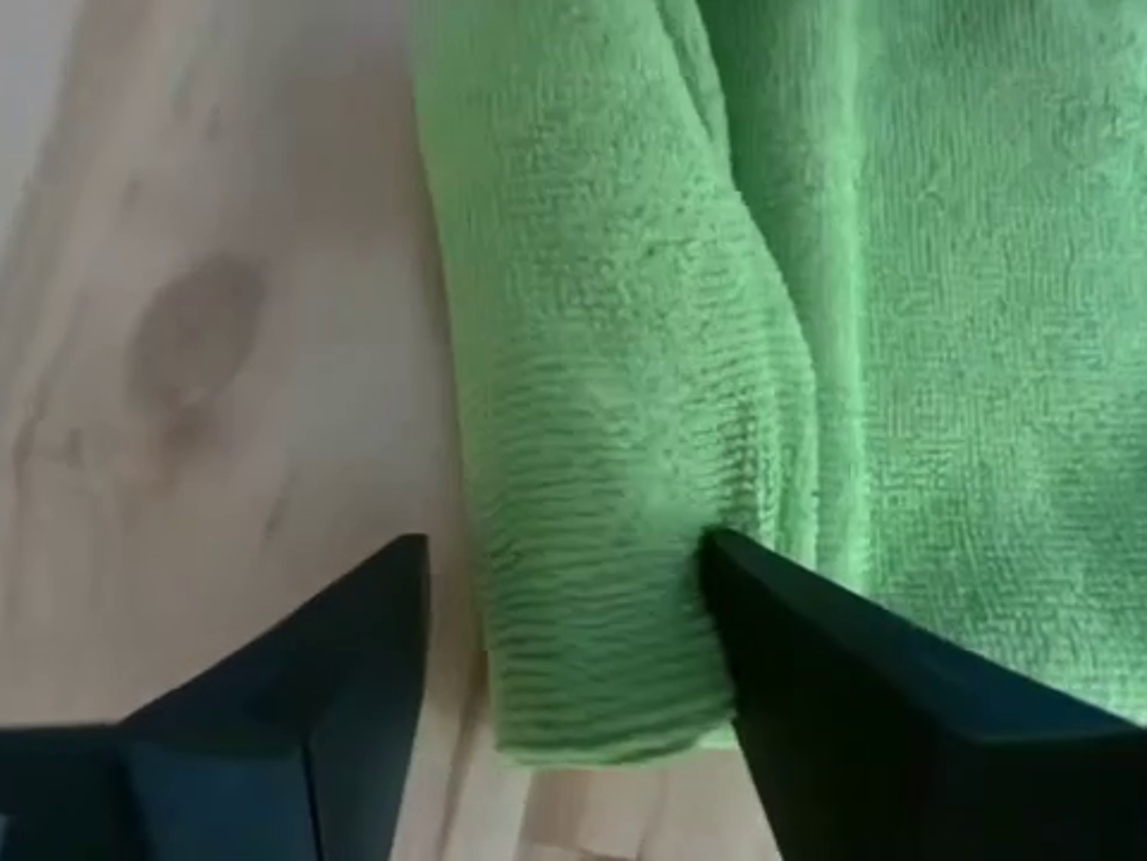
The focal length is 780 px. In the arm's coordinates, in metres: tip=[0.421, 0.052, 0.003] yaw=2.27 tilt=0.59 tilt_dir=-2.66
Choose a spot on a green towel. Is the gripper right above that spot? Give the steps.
Green towel: at (825, 216)
Spot straight below the gripper: (574, 565)
Offset right in the picture ≈ 0.041 m
Offset up in the picture ≈ 0.055 m
Picture right, in the arm's axes = (cos(yaw), sin(yaw)) = (cos(2.27), sin(2.27)) = (-0.644, 0.765)
Picture up, in the arm's axes = (-sin(yaw), cos(yaw)) = (-0.765, -0.644)
Move = offset right × picture right + offset up × picture up = 0.041 × (-0.644, 0.765) + 0.055 × (-0.765, -0.644) = (-0.068, -0.004) m
Goal = tip + move = (0.421, 0.052) + (-0.068, -0.004) = (0.353, 0.048) m
Distance to move = √((-0.068)² + (-0.004)²) = 0.068 m
Lined up (within 0.02 m)? 0.068 ≥ 0.02, so no
